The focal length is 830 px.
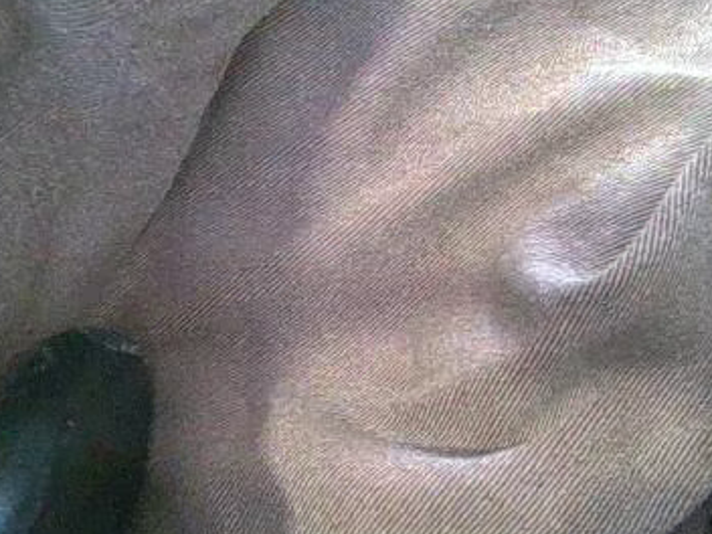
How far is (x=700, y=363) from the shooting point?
0.073m

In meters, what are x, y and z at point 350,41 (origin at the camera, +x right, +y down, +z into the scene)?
(-0.001, -0.027, 0.099)

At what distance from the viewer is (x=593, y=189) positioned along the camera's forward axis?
8.1 cm

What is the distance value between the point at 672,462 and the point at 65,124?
0.062 meters

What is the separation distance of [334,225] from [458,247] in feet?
0.048

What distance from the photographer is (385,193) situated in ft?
0.303

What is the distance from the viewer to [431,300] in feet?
0.287

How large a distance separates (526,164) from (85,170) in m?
0.044

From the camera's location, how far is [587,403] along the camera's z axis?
0.252 feet

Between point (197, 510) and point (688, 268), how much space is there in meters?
0.056

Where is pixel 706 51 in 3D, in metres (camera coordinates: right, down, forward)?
(0.038, -0.023, 0.089)

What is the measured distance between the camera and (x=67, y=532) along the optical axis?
73 millimetres

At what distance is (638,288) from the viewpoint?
0.073m

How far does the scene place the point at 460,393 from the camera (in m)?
0.081

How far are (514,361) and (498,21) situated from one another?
0.140ft

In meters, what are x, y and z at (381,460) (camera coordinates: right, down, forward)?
(0.002, 0.019, 0.082)

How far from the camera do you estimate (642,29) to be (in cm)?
9.7
